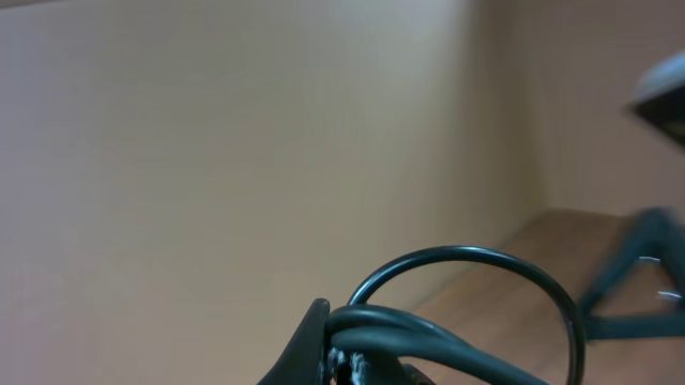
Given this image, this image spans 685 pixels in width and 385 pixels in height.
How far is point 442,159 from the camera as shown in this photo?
808 mm

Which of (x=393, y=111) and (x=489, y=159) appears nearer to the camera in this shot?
(x=393, y=111)

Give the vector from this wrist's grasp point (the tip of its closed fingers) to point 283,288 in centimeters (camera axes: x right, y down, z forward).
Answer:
(-11.3, 14.7, 56.6)

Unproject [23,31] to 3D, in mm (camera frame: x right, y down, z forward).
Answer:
(-425, -215, 458)

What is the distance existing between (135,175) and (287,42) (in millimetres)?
342

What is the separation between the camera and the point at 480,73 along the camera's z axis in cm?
84.1

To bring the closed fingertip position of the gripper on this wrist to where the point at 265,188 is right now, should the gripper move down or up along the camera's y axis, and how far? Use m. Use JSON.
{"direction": "up", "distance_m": 0.042}

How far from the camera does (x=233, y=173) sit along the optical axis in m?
0.601

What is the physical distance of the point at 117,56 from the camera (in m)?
0.509

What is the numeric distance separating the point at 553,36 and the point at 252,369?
0.983m

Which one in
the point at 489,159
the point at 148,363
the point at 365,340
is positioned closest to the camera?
the point at 365,340

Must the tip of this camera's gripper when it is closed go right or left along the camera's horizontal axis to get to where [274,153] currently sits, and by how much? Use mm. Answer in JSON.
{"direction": "left", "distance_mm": 123}

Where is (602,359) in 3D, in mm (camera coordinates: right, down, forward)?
(397, 255, 526)

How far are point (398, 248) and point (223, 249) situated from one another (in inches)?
14.71

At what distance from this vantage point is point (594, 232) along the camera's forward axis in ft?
2.691

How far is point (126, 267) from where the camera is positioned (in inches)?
21.34

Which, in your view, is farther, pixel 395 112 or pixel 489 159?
pixel 489 159

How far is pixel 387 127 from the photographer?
737 mm

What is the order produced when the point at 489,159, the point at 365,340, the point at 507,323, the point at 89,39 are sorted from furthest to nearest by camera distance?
the point at 489,159, the point at 507,323, the point at 89,39, the point at 365,340

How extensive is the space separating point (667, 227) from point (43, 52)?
2.234 feet

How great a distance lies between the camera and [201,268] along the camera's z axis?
593 mm

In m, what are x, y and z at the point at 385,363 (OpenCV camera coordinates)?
(0.008, 0.030, 0.061)

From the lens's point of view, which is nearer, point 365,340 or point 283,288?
point 365,340

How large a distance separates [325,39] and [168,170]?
14.61 inches

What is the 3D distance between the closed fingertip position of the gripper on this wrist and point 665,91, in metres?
0.162

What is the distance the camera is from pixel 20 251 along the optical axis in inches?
18.96

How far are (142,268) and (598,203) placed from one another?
1036mm
